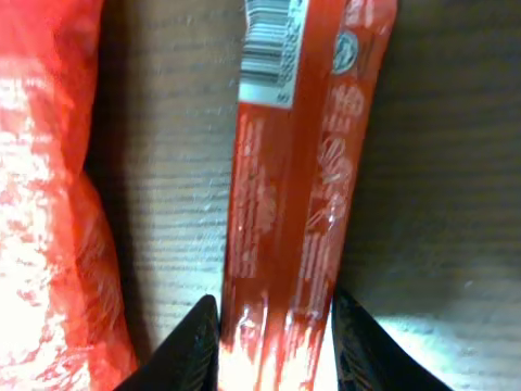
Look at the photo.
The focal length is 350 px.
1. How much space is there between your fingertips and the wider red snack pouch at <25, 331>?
roughly 58 millimetres
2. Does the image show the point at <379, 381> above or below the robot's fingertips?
below
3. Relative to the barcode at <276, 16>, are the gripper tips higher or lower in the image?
lower
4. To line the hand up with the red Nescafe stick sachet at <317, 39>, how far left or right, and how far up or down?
10 millimetres to the right, then 70 millimetres up
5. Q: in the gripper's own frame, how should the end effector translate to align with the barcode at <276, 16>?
2 millimetres to the right, then 74 millimetres up
